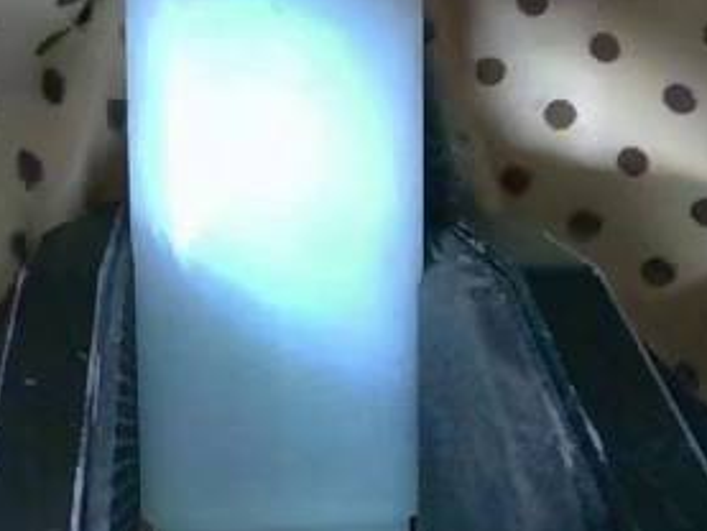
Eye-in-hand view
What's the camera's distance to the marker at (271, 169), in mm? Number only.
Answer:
79
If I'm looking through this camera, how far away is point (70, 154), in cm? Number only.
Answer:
9.4
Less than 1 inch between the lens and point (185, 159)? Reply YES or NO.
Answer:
NO
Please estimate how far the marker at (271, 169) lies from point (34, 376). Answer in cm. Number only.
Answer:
2.5
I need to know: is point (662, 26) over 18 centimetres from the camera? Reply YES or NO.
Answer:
NO
